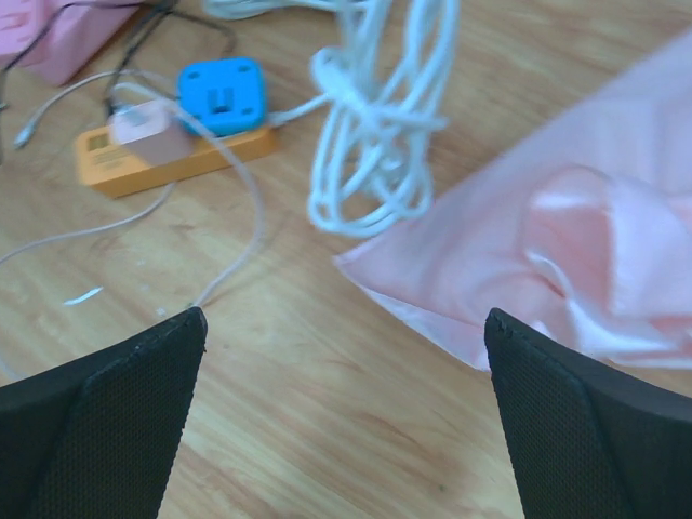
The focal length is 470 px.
Prompt: Say someone nudges the orange power strip straight away from the middle of the picture. Would it slide left or right?
Response: Left.

Prompt: To put the blue plug dead centre, is aiming the camera a bit more to the left the correct fix?
Response: Yes.

Prompt: Of the two sideways gaps around the orange power strip, is the gap to the left border the smaller one?
Response: Yes.

Prompt: Should a planner that only sees the right half of the picture be able to grasp the blue plug?
Response: No.

Prompt: Picture a shutter sliding down over the image from the top. Which gets covered first: the orange power strip or the blue plug?
Response: The blue plug.

